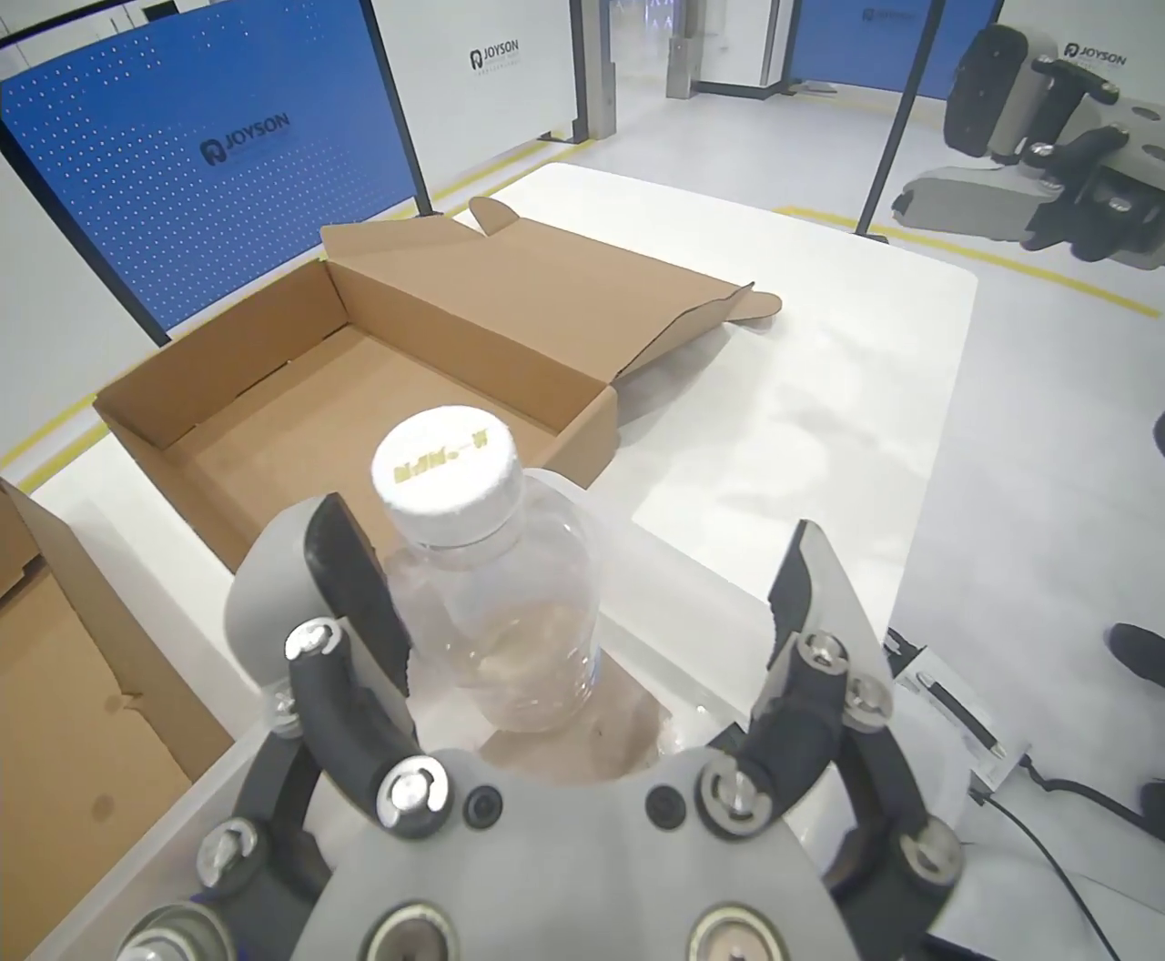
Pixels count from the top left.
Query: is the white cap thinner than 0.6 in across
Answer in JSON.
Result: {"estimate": false}
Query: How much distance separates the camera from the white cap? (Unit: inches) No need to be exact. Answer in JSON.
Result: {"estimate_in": 4}
